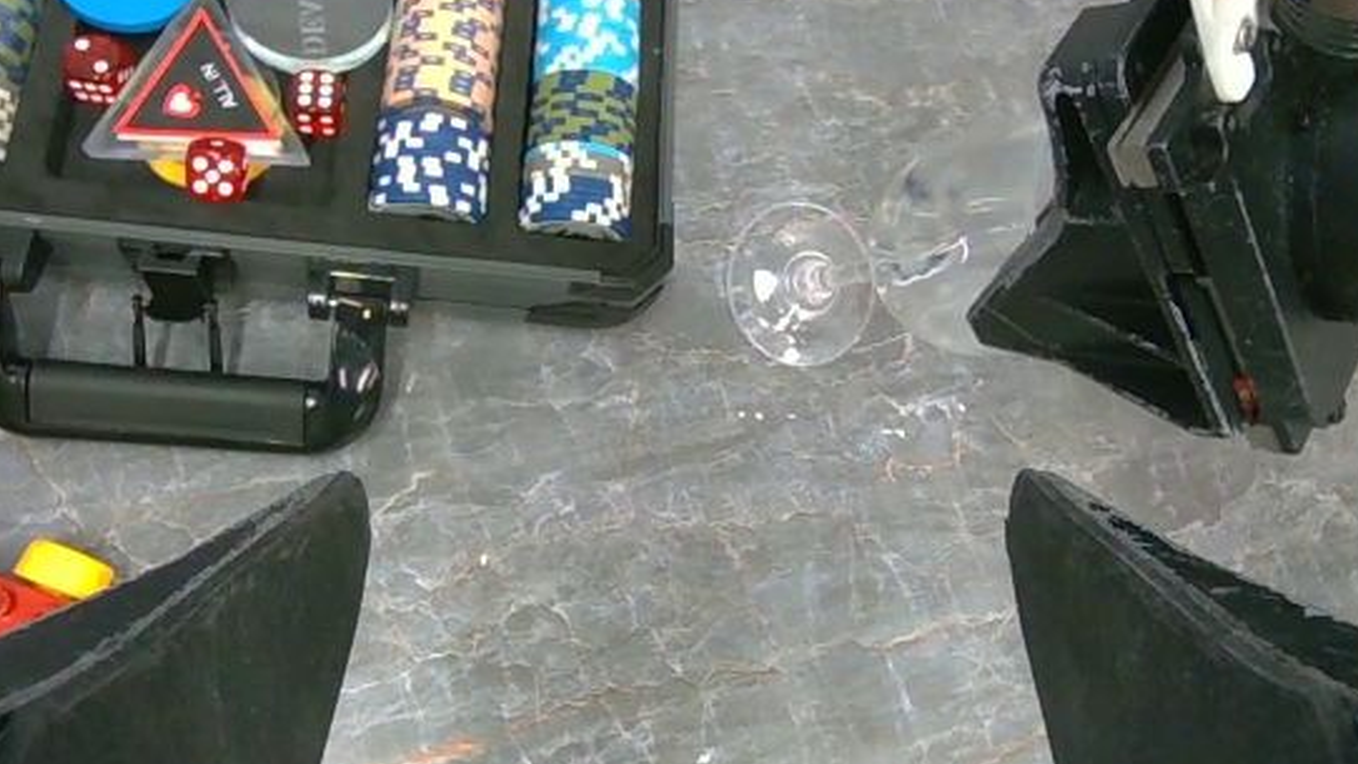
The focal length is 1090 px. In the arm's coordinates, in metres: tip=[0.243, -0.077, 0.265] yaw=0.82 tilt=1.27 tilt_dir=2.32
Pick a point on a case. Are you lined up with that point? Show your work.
Case: pixel (68, 214)
Spot straight below the gripper: (539, 683)
Gap right in the image ≈ -0.162 m
Gap up in the image ≈ 0.139 m
Image right, in the arm's axes = (cos(yaw), sin(yaw)) = (cos(0.82), sin(0.82)) = (0.682, 0.731)
Image up, in the arm's axes = (-sin(yaw), cos(yaw)) = (-0.731, 0.682)
Move = gap right × image right + gap up × image up = -0.162 × (0.682, 0.731) + 0.139 × (-0.731, 0.682) = (-0.212, -0.024) m
Goal = tip + move = (0.243, -0.077) + (-0.212, -0.024) = (0.031, -0.101) m
Distance to move = √((-0.212)² + (-0.024)²) = 0.213 m
Lined up (within 0.02 m)? 0.213 ≥ 0.02, so no
